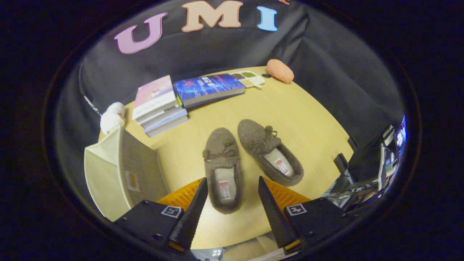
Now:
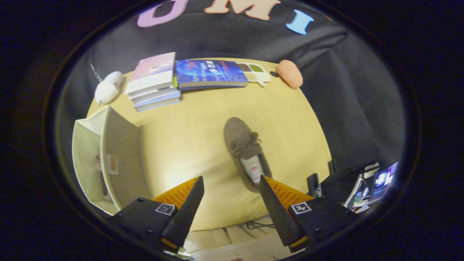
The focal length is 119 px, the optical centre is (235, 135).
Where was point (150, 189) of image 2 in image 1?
hidden
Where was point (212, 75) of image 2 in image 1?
[211, 88]
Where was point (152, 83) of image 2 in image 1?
[157, 105]
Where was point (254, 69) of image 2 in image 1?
[247, 76]
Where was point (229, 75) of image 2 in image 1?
[227, 85]
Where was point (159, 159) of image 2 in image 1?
[181, 175]
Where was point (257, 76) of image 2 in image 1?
[252, 81]
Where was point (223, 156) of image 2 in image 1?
[244, 158]
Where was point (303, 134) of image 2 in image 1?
[314, 121]
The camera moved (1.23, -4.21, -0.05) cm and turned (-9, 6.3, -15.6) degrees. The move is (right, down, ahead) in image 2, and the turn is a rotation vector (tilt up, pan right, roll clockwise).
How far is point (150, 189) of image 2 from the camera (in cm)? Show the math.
In image 1: hidden, so can't triangulate
Depth ≈ 23.4 cm
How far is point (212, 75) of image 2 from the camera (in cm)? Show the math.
In image 1: (211, 88)
Lens distortion: too large to triangulate
Depth ≈ 36.9 cm
